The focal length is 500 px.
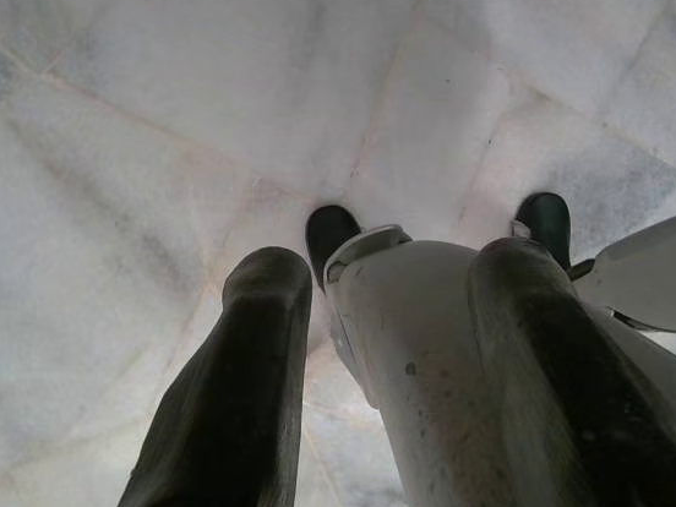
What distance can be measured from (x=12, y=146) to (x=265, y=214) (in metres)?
0.296

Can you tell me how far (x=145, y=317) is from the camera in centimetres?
61.2

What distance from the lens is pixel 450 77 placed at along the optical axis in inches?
23.19

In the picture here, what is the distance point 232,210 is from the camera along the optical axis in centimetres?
59.8

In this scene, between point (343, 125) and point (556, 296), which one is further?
point (343, 125)

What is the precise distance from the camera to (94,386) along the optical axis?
0.621 m

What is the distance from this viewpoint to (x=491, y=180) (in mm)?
609

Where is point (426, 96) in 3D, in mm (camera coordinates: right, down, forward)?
(106, -187, 590)

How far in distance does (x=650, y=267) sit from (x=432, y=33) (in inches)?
14.06

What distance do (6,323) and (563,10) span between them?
76.7cm

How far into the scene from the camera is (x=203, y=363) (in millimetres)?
69

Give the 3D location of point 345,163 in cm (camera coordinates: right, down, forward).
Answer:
(0.9, -10.7, 59.6)

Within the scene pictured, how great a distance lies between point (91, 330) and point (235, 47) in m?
0.377

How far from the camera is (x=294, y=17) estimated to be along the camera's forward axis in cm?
57.1

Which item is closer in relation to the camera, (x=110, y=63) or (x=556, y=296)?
(x=556, y=296)

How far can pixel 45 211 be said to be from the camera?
59.0cm

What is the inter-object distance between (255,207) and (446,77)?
0.903ft

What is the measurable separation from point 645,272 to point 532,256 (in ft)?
1.243

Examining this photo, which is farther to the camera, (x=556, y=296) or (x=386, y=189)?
(x=386, y=189)

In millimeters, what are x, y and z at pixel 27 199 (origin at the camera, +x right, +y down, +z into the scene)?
(-360, -63, 587)

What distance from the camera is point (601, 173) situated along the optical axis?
2.026 feet
